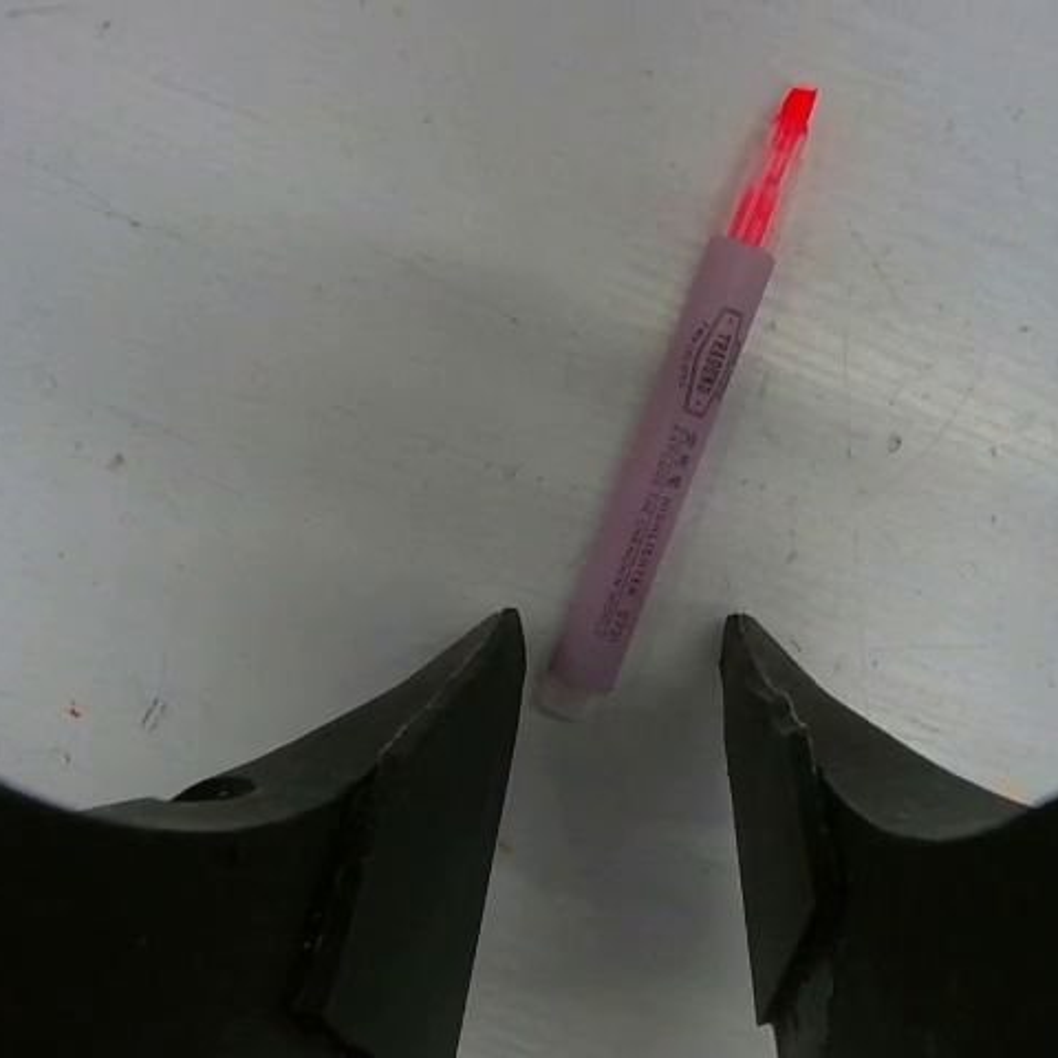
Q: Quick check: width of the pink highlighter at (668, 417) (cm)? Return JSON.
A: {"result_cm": 1.1}
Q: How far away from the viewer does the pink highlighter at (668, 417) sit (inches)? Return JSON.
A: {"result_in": 5.5}
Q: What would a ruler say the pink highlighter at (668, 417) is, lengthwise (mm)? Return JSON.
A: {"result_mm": 111}
